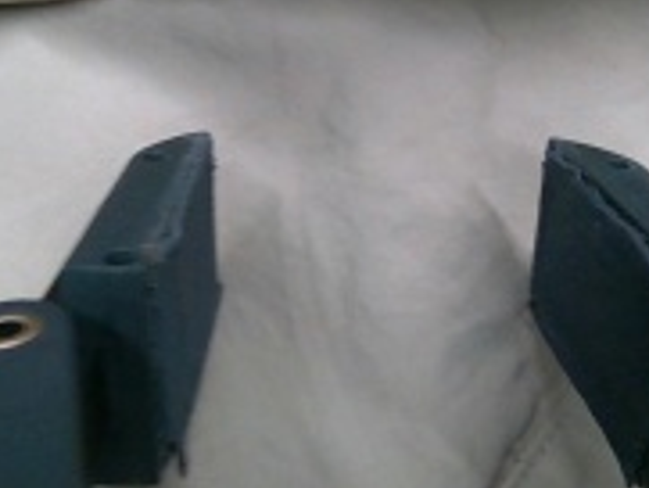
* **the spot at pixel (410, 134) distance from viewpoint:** 12.9 cm
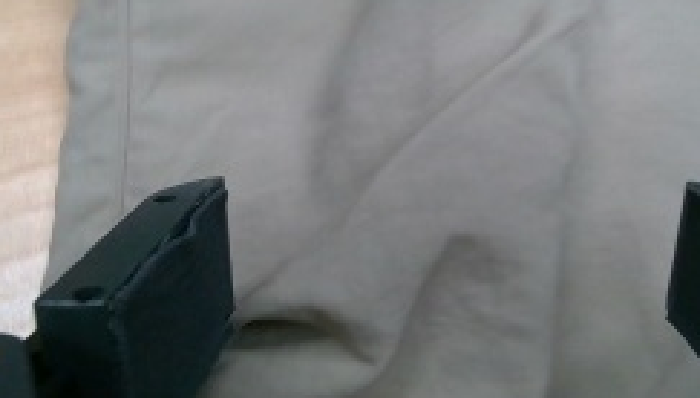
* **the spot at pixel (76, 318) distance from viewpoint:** 6.7 cm
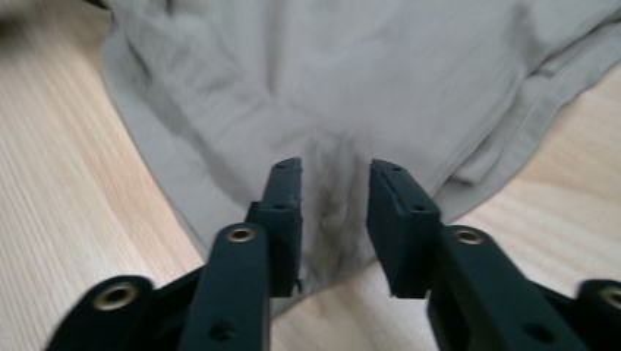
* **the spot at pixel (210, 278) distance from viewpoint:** 6.0 cm
